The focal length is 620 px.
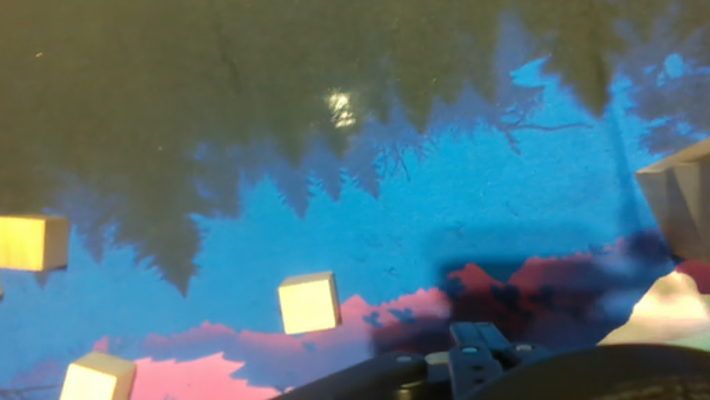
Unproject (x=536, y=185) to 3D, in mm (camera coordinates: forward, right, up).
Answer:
(387, 114, 9)

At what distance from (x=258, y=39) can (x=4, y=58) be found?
160mm

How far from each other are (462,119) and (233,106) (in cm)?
14.4

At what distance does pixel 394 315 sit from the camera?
394 millimetres

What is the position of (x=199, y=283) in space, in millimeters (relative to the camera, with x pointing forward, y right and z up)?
(398, -99, -53)

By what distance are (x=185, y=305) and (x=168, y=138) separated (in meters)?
0.106

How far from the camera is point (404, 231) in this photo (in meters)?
0.392

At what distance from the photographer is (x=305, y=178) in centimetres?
39.3

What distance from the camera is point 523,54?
385 millimetres

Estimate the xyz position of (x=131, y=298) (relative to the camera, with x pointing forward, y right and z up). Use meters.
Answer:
(0.400, -0.141, -0.062)

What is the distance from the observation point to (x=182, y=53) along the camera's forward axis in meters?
0.392

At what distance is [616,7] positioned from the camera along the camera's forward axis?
1.254ft

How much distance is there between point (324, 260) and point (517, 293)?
0.123m

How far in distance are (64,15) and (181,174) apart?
12.2 centimetres

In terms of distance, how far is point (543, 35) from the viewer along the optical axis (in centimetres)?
38.5

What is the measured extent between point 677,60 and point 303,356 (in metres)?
0.297

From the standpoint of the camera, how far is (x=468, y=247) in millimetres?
390

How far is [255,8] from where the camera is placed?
0.390 meters
